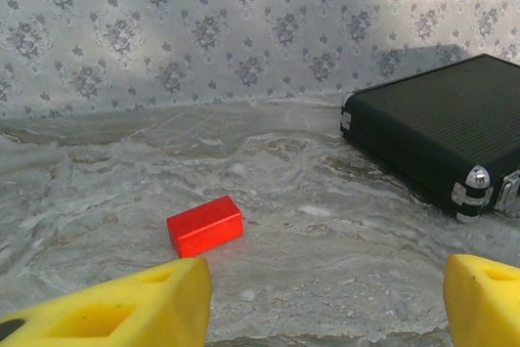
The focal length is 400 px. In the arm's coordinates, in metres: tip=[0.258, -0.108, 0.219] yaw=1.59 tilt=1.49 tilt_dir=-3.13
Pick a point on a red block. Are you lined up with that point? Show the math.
Red block: pixel (209, 224)
Going straight down, the gripper lands: below the image
Offset right in the image ~ -0.090 m
Offset up in the image ~ 0.197 m
Image right, in the arm's axes = (cos(yaw), sin(yaw)) = (cos(1.59), sin(1.59)) = (-0.019, 1.000)
Image up, in the arm's axes = (-sin(yaw), cos(yaw)) = (-1.000, -0.019)
Move = offset right * image right + offset up * image up = -0.090 * (-0.019, 1.000) + 0.197 * (-1.000, -0.019) = (-0.195, -0.094) m
Goal = tip + move = (0.258, -0.108) + (-0.195, -0.094) = (0.063, -0.202) m
Distance to move = sqrt((-0.195)**2 + (-0.094)**2) = 0.216 m
Lined up (within 0.02 m)? 0.216 >= 0.02, so no
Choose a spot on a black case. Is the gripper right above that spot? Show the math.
Black case: pixel (477, 131)
Going straight down, the gripper lands: below the image
Offset right in the image ~ 0.170 m
Offset up in the image ~ 0.304 m
Image right, in the arm's axes = (cos(yaw), sin(yaw)) = (cos(1.59), sin(1.59)) = (-0.019, 1.000)
Image up, in the arm's axes = (-sin(yaw), cos(yaw)) = (-1.000, -0.019)
Move = offset right * image right + offset up * image up = 0.170 * (-0.019, 1.000) + 0.304 * (-1.000, -0.019) = (-0.307, 0.164) m
Goal = tip + move = (0.258, -0.108) + (-0.307, 0.164) = (-0.049, 0.056) m
Distance to move = sqrt((-0.307)**2 + 0.164**2) = 0.348 m
Lined up (within 0.02 m)? 0.348 >= 0.02, so no
